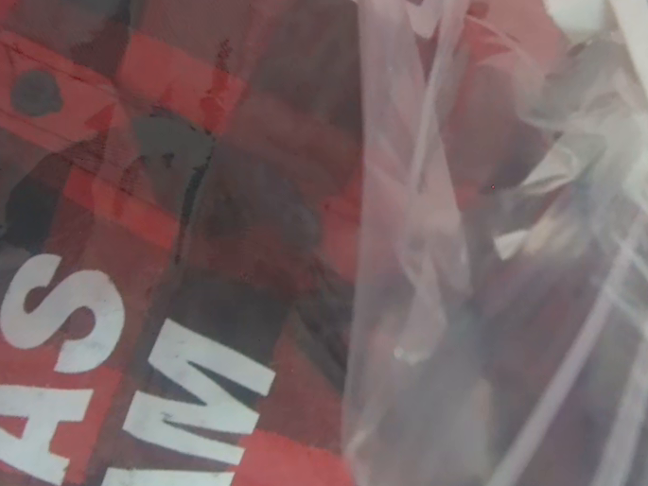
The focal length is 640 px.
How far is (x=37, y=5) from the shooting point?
0.224 metres

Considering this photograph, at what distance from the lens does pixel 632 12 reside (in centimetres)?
10.9

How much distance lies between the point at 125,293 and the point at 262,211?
0.048 metres

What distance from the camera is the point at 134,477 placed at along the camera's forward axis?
0.735ft

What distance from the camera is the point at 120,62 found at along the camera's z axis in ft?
0.721

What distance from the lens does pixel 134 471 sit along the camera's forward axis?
224 millimetres

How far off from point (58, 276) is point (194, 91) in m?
0.068

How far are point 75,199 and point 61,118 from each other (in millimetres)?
25

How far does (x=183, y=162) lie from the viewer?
0.215 meters

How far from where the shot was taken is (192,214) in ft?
0.702

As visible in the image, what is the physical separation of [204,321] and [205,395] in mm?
21

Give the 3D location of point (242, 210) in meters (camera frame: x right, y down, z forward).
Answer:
(-0.023, -0.011, 0.211)

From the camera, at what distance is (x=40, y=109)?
22.4cm

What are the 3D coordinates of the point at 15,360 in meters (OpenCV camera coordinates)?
(-0.090, 0.032, 0.226)

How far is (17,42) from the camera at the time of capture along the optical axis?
0.739 ft

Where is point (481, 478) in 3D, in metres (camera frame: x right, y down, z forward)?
(0.023, 0.032, 0.093)
